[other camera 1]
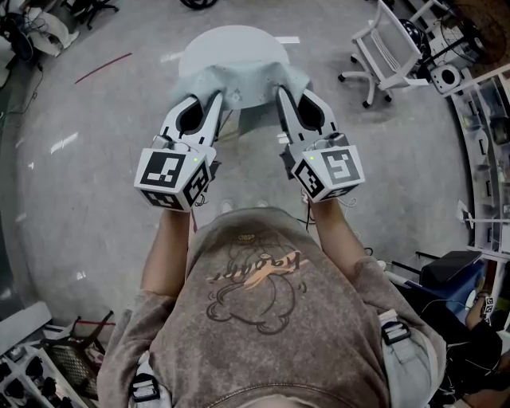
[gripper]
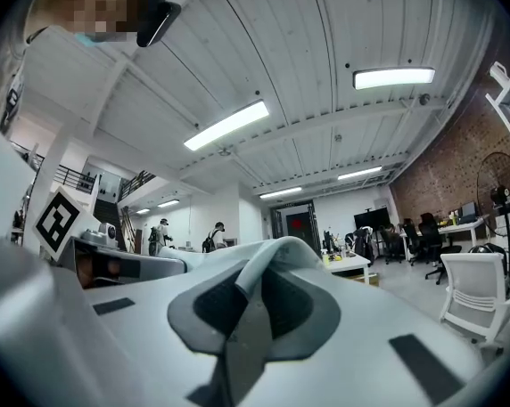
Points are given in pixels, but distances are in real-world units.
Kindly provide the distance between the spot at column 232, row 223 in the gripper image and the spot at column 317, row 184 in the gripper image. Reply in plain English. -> Close to 3.10 meters.
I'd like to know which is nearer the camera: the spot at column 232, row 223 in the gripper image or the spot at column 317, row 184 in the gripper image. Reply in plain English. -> The nearer one is the spot at column 232, row 223 in the gripper image.
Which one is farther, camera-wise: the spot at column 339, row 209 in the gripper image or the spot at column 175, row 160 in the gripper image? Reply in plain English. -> That's the spot at column 339, row 209 in the gripper image.
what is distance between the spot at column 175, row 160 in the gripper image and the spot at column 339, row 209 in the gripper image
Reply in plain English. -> It's about 5.34 meters.
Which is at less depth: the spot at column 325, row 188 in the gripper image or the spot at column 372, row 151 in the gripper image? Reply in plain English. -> The spot at column 372, row 151 in the gripper image is in front.
